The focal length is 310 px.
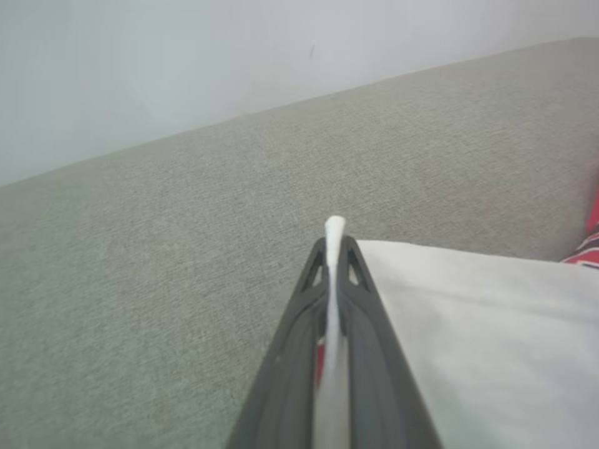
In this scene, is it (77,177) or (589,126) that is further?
(77,177)

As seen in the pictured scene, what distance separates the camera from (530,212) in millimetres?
172

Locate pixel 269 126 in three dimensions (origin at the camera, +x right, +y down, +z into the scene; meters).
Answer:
(-0.028, -0.095, 0.300)

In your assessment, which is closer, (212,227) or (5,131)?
(212,227)

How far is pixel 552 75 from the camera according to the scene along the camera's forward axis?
0.984 feet

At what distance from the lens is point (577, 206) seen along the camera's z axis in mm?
171

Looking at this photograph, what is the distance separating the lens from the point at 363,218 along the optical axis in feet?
0.613

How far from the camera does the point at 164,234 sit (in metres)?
0.203

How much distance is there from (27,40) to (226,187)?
13.59 inches

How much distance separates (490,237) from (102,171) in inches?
12.50

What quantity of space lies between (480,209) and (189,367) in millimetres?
185

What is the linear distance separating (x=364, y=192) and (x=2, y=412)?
0.219m

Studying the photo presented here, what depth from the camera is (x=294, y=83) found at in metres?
0.487

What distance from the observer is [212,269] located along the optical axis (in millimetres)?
176

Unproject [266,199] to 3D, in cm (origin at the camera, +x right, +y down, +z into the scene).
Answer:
(-2.2, -1.7, 21.3)

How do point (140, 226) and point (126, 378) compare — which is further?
point (140, 226)

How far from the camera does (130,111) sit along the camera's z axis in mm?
442

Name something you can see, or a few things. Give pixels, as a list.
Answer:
- white cloth [334, 274]
